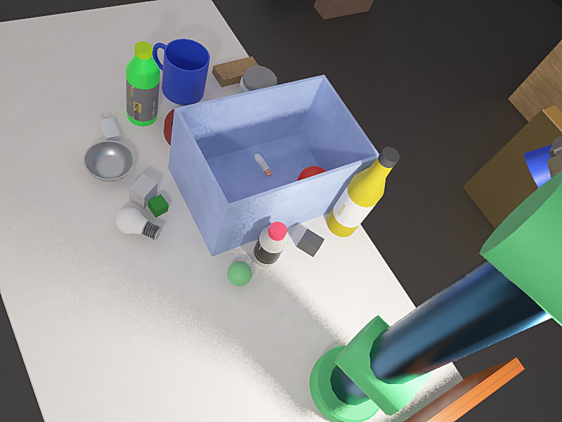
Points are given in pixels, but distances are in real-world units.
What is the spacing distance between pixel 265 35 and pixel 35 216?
1813 millimetres

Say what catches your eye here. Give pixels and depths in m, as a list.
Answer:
- bottle (361, 195): 0.852 m
- mug (179, 79): 0.975 m
- block (158, 205): 0.875 m
- plug (263, 164): 0.993 m

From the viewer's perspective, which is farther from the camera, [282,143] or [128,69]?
[282,143]

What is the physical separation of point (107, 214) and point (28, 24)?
48.8cm

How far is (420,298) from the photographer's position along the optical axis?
1.871 m

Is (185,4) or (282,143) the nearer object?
(282,143)

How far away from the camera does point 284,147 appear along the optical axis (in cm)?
104.4

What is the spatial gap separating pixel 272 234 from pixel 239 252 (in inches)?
4.25

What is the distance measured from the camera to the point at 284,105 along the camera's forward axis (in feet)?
3.118

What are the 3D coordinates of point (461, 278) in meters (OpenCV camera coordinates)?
(0.176, 0.066, 0.485)

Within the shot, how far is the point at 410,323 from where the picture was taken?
1.831 ft

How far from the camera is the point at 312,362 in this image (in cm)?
82.8

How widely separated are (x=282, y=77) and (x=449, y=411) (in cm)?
183.3

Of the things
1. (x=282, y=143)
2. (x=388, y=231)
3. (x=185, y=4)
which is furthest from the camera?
(x=388, y=231)

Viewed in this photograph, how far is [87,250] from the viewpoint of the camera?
32.65 inches

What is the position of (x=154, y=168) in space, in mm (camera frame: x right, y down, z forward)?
(-240, -80, 941)

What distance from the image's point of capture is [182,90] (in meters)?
0.999

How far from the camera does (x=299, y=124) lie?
104.0cm
